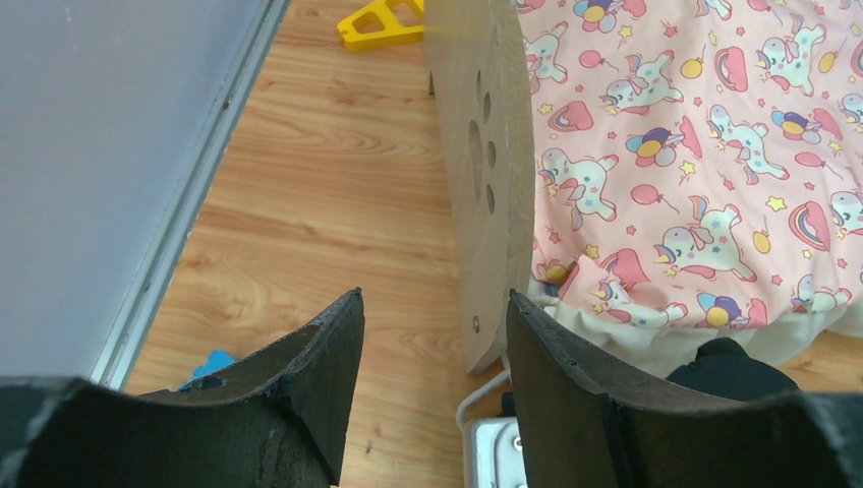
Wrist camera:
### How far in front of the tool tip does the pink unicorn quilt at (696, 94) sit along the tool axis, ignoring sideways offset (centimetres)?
About 18.9cm along the axis.

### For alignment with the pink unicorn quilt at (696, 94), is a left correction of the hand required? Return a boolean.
false

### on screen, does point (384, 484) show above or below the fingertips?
In the photo, point (384, 484) is below the fingertips.

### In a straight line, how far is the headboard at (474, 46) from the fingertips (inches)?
The gap is 6.0in.

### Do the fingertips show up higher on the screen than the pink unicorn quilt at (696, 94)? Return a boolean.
False.

